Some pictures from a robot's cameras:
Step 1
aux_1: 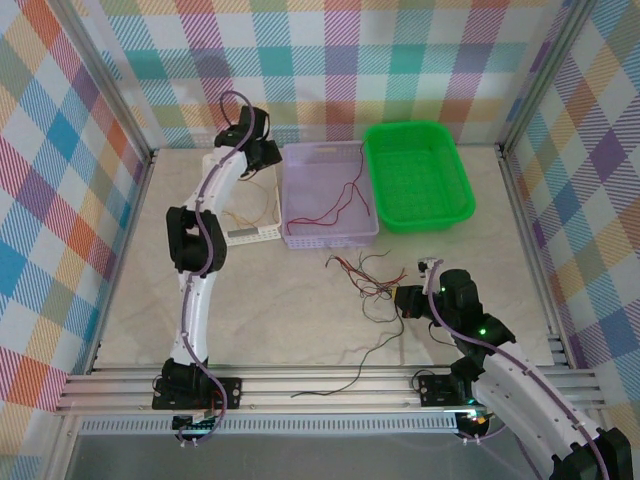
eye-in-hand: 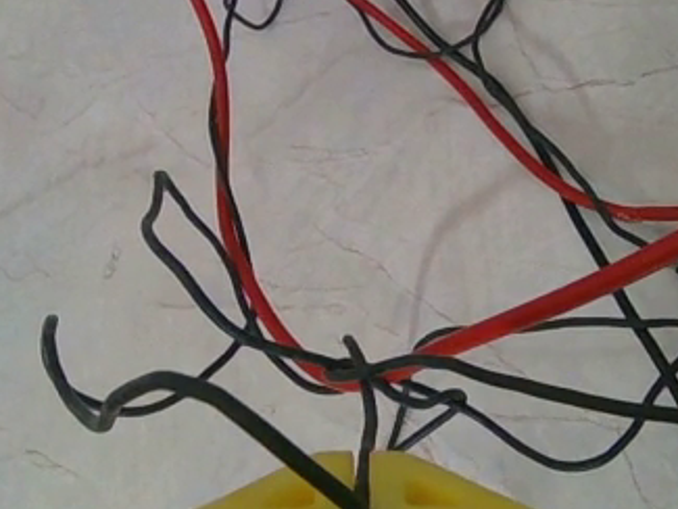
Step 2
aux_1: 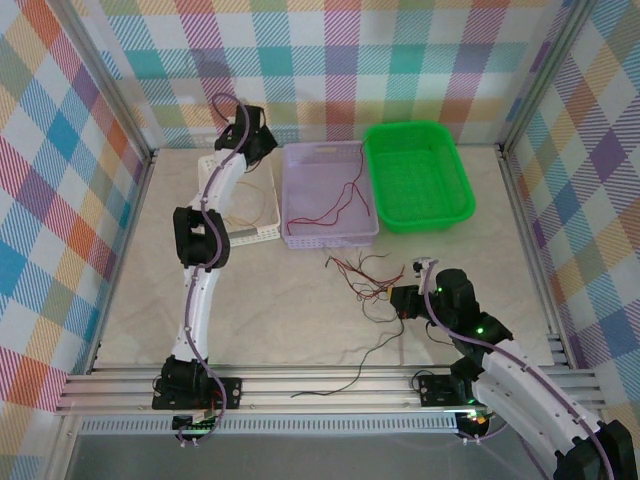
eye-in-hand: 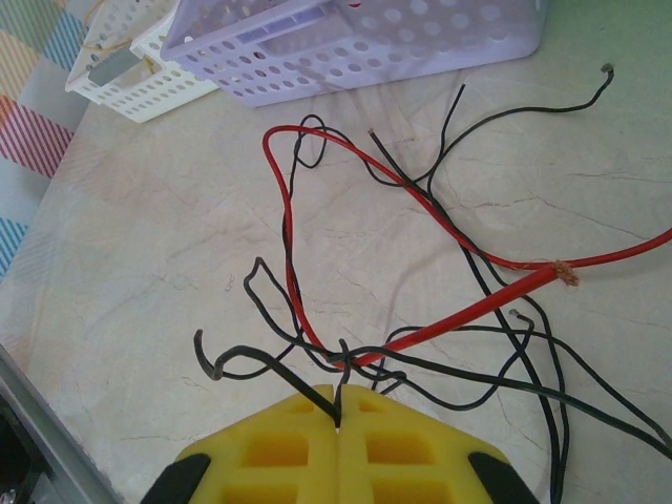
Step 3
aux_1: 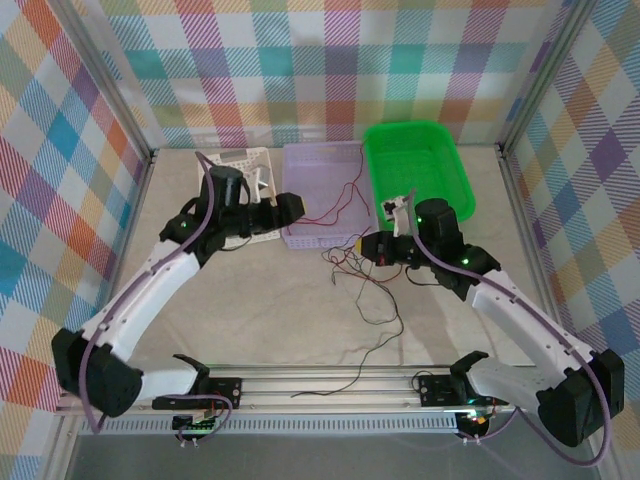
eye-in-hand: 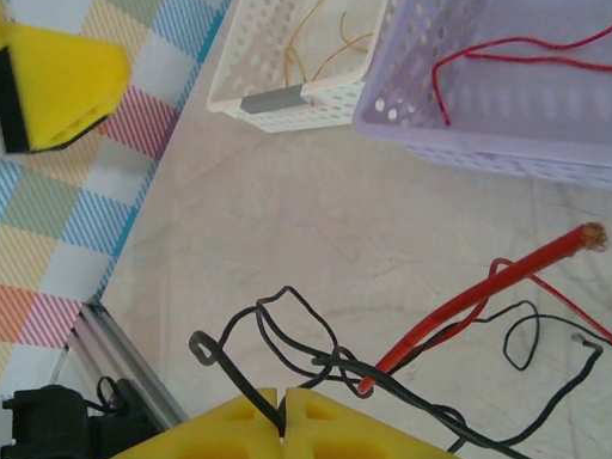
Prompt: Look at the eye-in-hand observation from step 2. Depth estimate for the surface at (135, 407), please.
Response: That's 31.0 cm.

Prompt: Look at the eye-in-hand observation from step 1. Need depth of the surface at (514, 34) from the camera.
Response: It's 22.2 cm away.

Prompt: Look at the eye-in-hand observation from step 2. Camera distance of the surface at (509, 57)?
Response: I'd say 21.6 cm.

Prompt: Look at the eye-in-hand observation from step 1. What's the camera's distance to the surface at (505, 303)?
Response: The depth is 20.3 cm.

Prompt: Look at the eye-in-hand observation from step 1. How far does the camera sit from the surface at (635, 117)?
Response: Looks like 19.5 cm.

